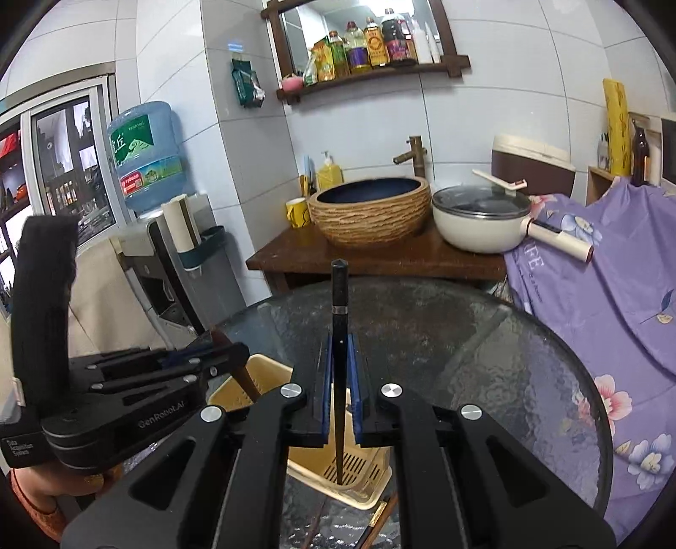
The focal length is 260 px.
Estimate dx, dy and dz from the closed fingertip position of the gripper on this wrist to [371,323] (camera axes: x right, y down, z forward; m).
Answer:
(0.061, 0.057, 0.346)

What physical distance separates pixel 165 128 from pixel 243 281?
2.263ft

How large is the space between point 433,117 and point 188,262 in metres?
1.002

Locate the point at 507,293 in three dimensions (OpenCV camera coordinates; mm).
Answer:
(411, 51, 534)

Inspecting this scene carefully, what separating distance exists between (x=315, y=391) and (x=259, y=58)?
120.3cm

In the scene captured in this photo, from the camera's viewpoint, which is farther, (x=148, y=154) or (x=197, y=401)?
(x=148, y=154)

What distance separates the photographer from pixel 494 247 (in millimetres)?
548

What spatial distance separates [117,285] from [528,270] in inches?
55.19

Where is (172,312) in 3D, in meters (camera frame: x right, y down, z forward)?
(-0.693, 0.165, 0.923)

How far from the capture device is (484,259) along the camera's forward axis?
57.9 centimetres

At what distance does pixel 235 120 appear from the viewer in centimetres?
74.5

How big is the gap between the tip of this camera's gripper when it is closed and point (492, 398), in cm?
29.0

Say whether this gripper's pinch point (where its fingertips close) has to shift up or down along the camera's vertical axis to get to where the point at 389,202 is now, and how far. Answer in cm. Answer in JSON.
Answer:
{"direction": "up", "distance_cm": 21.3}

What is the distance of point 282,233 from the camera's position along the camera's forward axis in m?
1.031

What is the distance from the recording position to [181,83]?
0.629m

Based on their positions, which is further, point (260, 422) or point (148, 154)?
point (148, 154)

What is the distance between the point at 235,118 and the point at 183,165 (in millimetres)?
284

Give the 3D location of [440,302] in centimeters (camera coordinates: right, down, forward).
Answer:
(20.1, 5.8, 48.4)

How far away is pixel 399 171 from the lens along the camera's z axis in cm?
96.0

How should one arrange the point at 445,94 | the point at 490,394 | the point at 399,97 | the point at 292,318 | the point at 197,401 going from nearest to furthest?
the point at 197,401 < the point at 490,394 < the point at 292,318 < the point at 445,94 < the point at 399,97

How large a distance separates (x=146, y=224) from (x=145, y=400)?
2.611 ft

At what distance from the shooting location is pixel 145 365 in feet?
0.433

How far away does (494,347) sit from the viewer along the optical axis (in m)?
0.352

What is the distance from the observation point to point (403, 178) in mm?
861

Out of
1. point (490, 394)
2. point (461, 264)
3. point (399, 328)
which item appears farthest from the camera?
point (461, 264)

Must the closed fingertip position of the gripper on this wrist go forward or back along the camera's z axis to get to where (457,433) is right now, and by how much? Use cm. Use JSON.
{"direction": "back", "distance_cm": 6.9}

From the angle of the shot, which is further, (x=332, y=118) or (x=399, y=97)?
(x=332, y=118)
